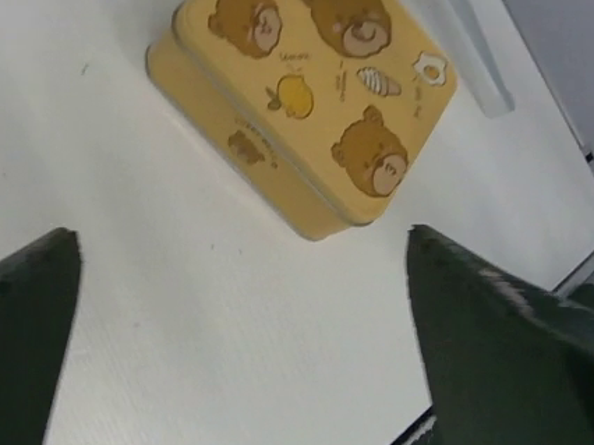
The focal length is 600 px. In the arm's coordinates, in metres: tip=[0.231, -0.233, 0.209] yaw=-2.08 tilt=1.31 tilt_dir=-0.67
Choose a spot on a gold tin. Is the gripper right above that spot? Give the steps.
Gold tin: at (294, 60)
Where the gripper would land: (49, 329)
Error right in the image ≈ 0.126 m
Error up in the image ≈ 0.171 m
Image right, in the arm's axes = (cos(yaw), sin(yaw)) = (cos(-2.08), sin(-2.08)) = (-0.487, -0.873)
Image up, in the arm's axes = (-sin(yaw), cos(yaw)) = (0.873, -0.487)
Move = error right · image right + error up · image up = 0.126 · (-0.487, -0.873) + 0.171 · (0.873, -0.487) = (0.088, -0.193) m
Goal = tip + move = (0.231, -0.233) + (0.088, -0.193) = (0.319, -0.426) m
Distance to move = √(0.088² + (-0.193)²) = 0.212 m
Lined up (within 0.02 m)? 0.212 ≥ 0.02, so no
